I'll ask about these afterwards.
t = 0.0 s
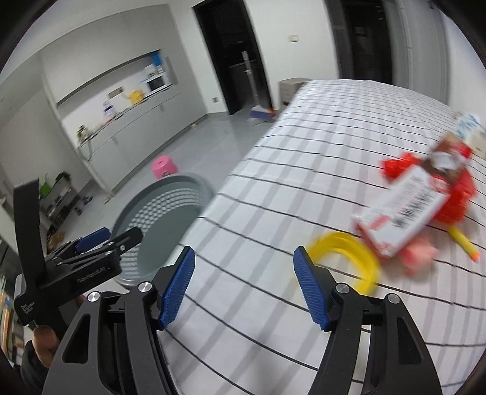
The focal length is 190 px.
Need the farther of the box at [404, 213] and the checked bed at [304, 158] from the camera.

checked bed

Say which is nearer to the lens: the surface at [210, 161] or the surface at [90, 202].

surface at [210, 161]

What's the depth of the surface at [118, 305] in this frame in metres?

0.06

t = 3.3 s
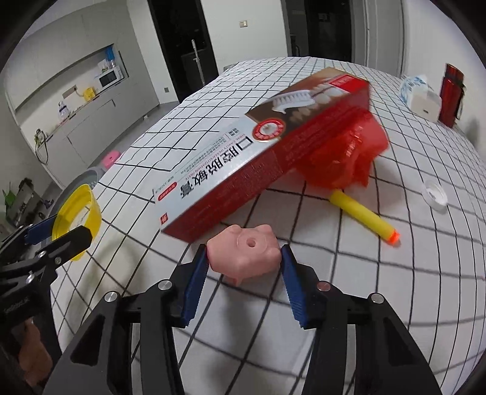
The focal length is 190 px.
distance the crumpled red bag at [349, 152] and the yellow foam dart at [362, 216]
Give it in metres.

0.05

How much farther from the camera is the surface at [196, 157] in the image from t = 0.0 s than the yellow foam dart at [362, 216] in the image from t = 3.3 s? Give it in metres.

1.89

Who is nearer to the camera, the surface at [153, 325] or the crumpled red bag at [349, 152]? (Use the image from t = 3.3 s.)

surface at [153, 325]

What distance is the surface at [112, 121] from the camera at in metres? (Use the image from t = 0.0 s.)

1.72

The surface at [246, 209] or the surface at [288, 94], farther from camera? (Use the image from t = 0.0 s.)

surface at [288, 94]

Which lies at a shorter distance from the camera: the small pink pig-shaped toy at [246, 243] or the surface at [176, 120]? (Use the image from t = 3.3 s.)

small pink pig-shaped toy at [246, 243]

